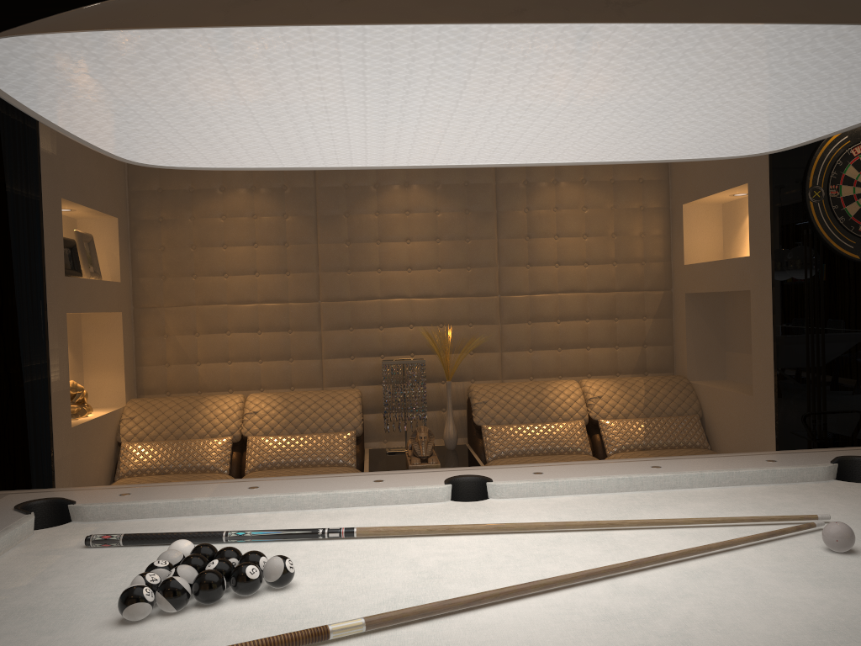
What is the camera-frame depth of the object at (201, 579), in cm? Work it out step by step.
Opposite edges: (119, 597), (266, 561)
True span across the view ≈ 27.7 cm
Span in pixels = √((266 − 119)² + (597 − 561)²) = 151 px
Focal length ≈ 750 px
Depth = focal length × true span ÷ span in pixels = 750 × 27.7 ÷ 151 = 137.6 cm
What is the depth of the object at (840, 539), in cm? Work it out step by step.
Opposite edges: (822, 536), (855, 536)
True span across the view ≈ 6.4 cm
Span in pixels = 855 − 822 = 33 px
Depth = focal length × true span ÷ span in pixels = 750 × 6.4 ÷ 33 = 145.5 cm
